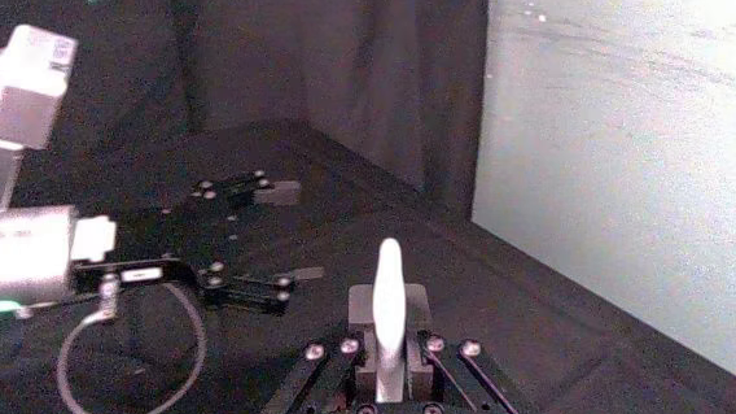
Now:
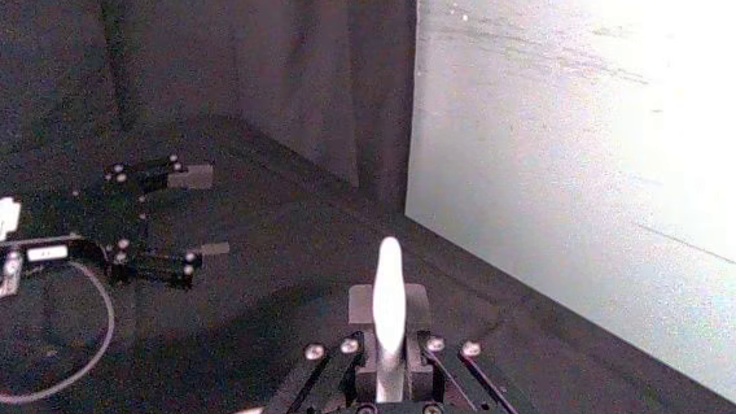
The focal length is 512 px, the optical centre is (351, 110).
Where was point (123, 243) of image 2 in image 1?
[217, 266]
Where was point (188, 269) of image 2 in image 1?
[282, 295]
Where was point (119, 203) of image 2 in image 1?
[209, 222]
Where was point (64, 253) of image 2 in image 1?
[157, 275]
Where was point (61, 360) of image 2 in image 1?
[151, 378]
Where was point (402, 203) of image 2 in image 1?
[468, 211]
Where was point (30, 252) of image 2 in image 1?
[125, 273]
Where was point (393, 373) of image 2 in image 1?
moved
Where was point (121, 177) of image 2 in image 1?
[209, 194]
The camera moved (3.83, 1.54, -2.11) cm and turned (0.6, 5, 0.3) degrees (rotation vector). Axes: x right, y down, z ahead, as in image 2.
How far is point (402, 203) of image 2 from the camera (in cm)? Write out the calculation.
In image 1: (468, 211)
Lens distortion: small
Without the rotation = (468, 211) rotated by (-0.6, -5, -0.3) degrees = (423, 214)
Disparity in x = 423 - 402 = 21 px
Pixels from centre = 423 - 351 = 72 px
Depth = (focal length * move right - pixels from centre * move ahead) / disparity = (512 * 3.83 - 72 * (-2.11)) / 21 = (1960.96 - (-151.92)) / 21 = 2112.88 / 21 = 100.6 cm
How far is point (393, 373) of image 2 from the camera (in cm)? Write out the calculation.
In image 1: it moved, so can't triangulate
Depth by eye ≈ 14.1 cm
